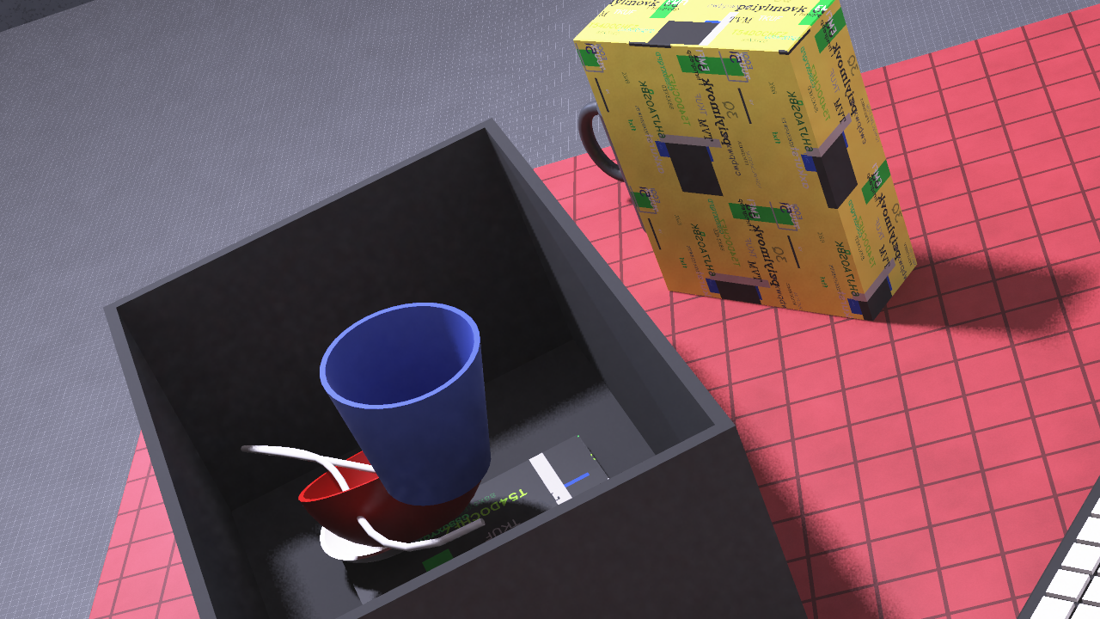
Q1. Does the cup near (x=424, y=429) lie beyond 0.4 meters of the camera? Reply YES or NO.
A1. YES

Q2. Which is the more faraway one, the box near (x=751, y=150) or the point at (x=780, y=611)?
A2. the box near (x=751, y=150)

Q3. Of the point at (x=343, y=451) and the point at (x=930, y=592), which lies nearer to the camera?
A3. the point at (x=930, y=592)

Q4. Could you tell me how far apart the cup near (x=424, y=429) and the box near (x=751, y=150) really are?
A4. around 0.30 meters

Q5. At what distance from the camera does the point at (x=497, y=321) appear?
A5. around 1.34 meters

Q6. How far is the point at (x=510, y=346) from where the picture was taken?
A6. around 1.35 meters

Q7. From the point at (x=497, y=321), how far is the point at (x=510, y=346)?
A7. around 0.02 meters

